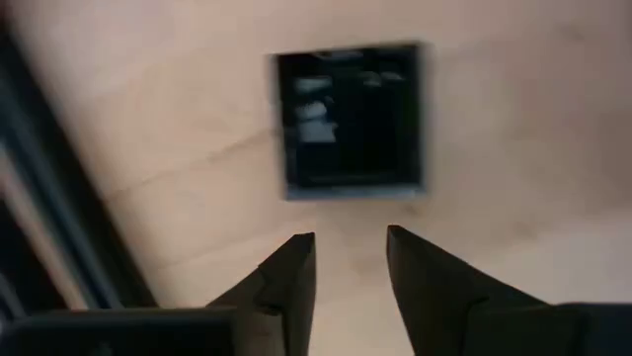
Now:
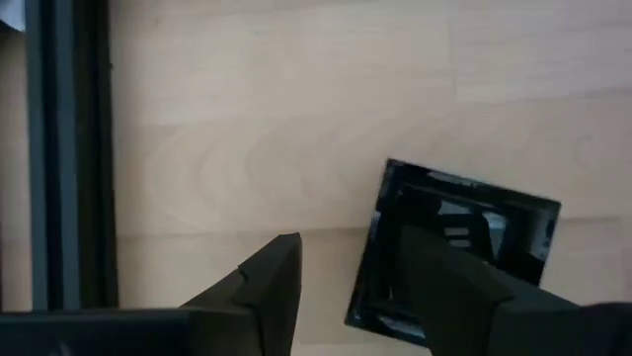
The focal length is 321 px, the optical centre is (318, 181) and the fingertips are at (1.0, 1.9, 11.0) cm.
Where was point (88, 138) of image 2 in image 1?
[44, 126]
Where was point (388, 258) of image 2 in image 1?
[300, 140]
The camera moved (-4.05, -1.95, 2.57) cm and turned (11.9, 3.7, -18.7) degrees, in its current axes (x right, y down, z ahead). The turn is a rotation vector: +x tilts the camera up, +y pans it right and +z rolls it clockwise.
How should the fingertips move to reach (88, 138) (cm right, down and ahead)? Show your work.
Match in image 1: (44, 126)
Lens distortion: small
With the camera's turn undone = (44, 126) rotated by (-11.9, -3.7, 18.7) degrees = (42, 102)
Shift in x = 42 - 88 = -46 px
Pixels from centre = 42 - 318 = -276 px
Depth = (focal length * move right - pixels from centre * move ahead) / shift = (321 * (-4.05) - (-276) * 2.57) / (-46) = (-1300.05 - (-709.32)) / (-46) = -590.73 / (-46) = 12.8 cm
Right of the camera = (x - centre x) * depth / focal length = (88 - 318) * 12.8 / 321 = -9.2 cm
Down from the camera = (y - centre y) * depth / focal length = (138 - 181) * 12.8 / 321 = -1.7 cm
Offset = (right, down, depth) - fingertips = (-9.2, -1.7, 12.8) - (1.0, 1.9, 11.0) = (-10.2, -3.6, 1.8) cm
Would closing now pinch that exact spot? no
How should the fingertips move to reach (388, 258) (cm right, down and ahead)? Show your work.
Match in image 1: (300, 140)
Lens distortion: small
With the camera's turn undone = (300, 140) rotated by (-11.9, -3.7, 18.7) degrees = (283, 199)
Shift in x = 283 - 388 = -105 px
Pixels from centre = 283 - 318 = -35 px
Depth = (focal length * move right - pixels from centre * move ahead) / shift = (321 * (-4.05) - (-35) * 2.57) / (-105) = (-1300.05 - (-89.95)) / (-105) = -1210.1 / (-105) = 11.5 cm
Right of the camera = (x - centre x) * depth / focal length = (388 - 318) * 11.5 / 321 = 2.5 cm
Down from the camera = (y - centre y) * depth / focal length = (258 - 181) * 11.5 / 321 = 2.8 cm
Offset = (right, down, depth) - fingertips = (2.5, 2.8, 11.5) - (1.0, 1.9, 11.0) = (1.5, 0.9, 0.5) cm
Would closing now pinch that exact spot? maybe
